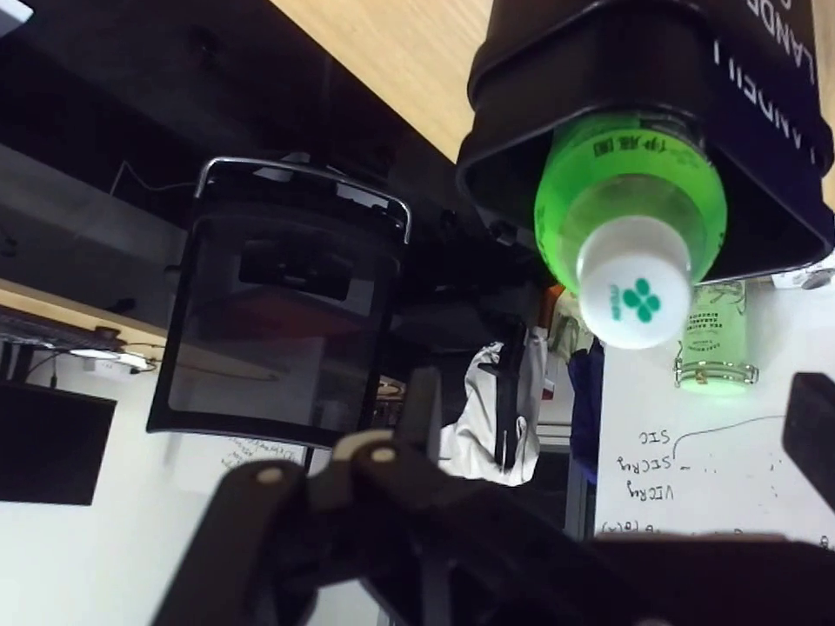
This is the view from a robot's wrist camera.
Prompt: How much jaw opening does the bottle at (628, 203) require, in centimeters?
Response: 6.5 cm

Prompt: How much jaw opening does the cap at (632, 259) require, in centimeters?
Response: 2.9 cm

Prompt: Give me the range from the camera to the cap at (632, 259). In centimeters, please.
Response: 16.8 cm

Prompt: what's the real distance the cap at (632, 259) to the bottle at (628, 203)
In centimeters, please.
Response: 3.1 cm

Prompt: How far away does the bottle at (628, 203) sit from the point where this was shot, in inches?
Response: 7.6 in

